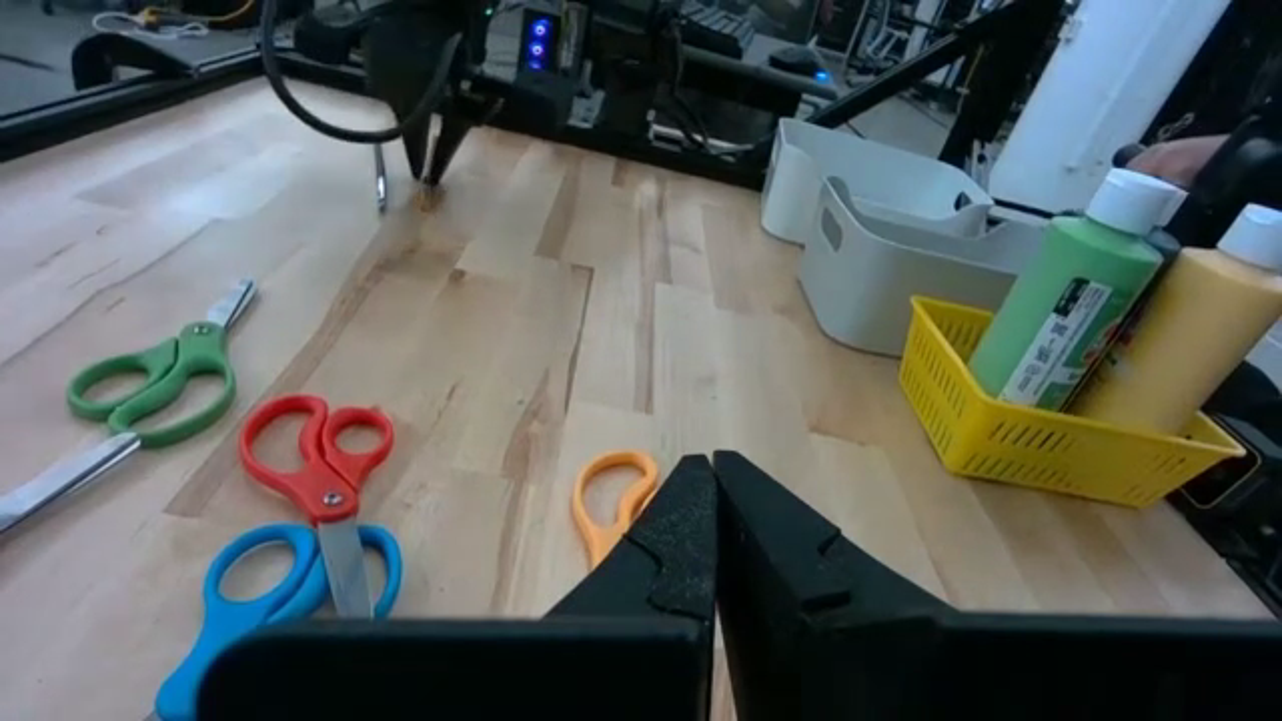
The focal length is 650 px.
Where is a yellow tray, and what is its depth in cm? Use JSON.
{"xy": [1012, 443], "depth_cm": 33.0}
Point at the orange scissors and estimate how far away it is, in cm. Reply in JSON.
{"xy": [589, 527], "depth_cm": 25.4}
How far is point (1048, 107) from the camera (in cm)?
330.7
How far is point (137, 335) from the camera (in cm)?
29.4
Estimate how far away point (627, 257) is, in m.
0.490
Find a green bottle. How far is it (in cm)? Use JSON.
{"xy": [1088, 273], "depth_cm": 28.9}
